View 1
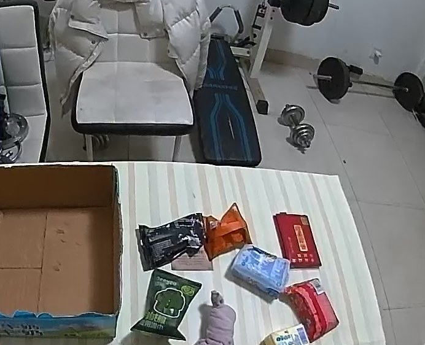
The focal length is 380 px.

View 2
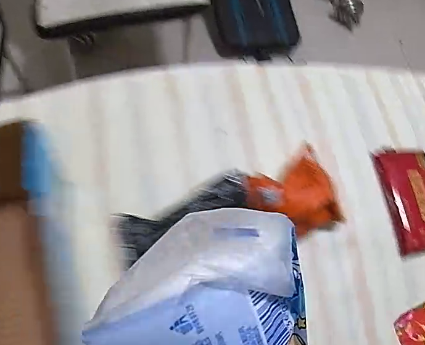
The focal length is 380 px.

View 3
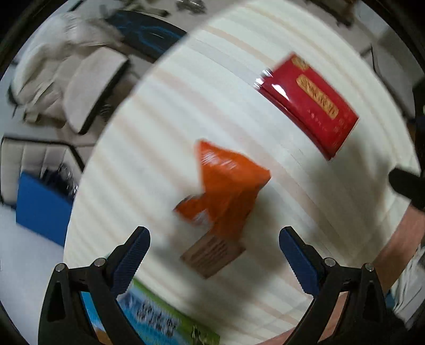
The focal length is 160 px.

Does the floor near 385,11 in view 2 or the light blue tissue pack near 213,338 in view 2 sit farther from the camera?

The floor.

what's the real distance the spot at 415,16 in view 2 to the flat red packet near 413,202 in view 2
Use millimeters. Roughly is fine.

Approx. 1747 millimeters.

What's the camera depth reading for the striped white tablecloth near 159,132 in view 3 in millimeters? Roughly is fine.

Approx. 151 millimeters.

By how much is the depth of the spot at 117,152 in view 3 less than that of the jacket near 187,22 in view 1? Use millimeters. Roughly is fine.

1196 millimeters.

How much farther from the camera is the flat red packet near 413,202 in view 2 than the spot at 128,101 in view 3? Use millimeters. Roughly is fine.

223 millimeters.

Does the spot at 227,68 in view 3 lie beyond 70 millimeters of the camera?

Yes.

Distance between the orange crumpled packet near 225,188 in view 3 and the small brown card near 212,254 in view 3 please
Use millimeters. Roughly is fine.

Approx. 73 millimeters.

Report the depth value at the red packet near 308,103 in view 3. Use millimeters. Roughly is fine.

Approx. 118 millimeters.

